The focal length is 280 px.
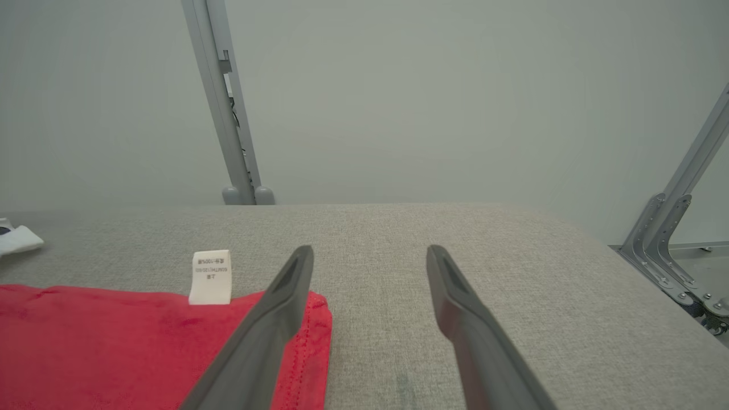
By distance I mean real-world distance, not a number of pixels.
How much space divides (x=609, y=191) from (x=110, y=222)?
91.6 cm

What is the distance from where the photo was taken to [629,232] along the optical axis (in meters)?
0.698

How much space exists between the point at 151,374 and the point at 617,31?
0.776 meters

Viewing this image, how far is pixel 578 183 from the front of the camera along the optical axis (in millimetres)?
632

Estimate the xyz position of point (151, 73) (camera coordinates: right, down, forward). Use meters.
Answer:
(-0.381, -0.281, 0.494)

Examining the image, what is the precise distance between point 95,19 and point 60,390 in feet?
2.006

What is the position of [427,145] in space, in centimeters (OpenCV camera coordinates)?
(13.4, -17.2, 58.2)

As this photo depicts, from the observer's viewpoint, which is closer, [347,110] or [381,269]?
[381,269]

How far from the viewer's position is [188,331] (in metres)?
0.159

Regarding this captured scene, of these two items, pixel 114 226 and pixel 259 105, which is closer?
pixel 114 226

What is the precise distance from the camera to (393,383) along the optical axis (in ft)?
0.465

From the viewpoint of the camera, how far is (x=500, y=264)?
22.9 centimetres

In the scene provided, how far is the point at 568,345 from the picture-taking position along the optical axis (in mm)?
169

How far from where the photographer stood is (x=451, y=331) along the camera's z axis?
8.2 centimetres

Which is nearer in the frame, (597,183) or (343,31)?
(343,31)

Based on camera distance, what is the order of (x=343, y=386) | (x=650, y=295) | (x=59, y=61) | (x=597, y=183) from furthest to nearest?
(x=597, y=183)
(x=59, y=61)
(x=650, y=295)
(x=343, y=386)

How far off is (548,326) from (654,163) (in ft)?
2.359

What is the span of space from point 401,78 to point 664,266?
778mm

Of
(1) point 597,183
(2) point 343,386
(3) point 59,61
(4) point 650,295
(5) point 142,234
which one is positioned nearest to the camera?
(2) point 343,386

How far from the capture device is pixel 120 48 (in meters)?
0.469

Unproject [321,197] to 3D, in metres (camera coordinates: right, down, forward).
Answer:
(-0.095, -0.071, 0.649)

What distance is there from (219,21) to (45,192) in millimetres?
575

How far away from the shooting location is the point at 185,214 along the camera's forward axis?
0.964ft
